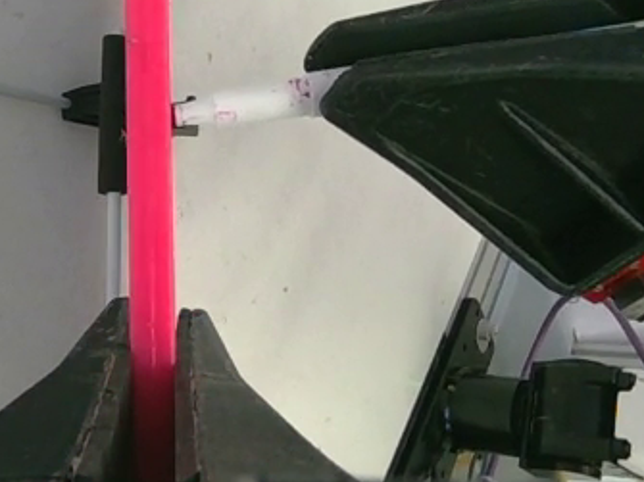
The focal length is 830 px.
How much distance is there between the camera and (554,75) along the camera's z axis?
0.588 ft

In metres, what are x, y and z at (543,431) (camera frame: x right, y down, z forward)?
(0.155, 0.136, 0.629)

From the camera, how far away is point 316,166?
21.85 inches

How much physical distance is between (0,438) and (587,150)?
0.152 metres

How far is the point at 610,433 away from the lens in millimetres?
607

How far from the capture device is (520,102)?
185 millimetres

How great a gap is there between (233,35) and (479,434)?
0.378 meters

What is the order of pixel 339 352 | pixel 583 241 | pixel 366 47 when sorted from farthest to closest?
pixel 339 352, pixel 583 241, pixel 366 47

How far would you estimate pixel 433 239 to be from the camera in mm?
709

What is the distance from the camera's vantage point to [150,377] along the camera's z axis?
0.371ft

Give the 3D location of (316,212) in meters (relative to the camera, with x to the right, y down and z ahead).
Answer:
(-0.005, -0.019, 0.555)

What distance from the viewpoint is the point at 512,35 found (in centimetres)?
19.5

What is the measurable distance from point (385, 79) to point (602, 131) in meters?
0.052

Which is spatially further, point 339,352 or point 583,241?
point 339,352

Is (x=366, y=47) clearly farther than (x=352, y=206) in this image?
No

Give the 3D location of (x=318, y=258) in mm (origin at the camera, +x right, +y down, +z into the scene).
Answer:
(-4, 11, 554)

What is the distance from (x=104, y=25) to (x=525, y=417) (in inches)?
17.32

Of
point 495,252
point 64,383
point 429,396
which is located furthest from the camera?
point 495,252

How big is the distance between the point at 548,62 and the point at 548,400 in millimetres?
494

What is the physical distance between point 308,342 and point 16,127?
10.27 inches

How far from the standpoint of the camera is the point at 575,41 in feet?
0.602

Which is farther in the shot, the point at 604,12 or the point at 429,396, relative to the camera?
the point at 429,396

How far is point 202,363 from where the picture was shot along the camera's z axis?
0.111 meters
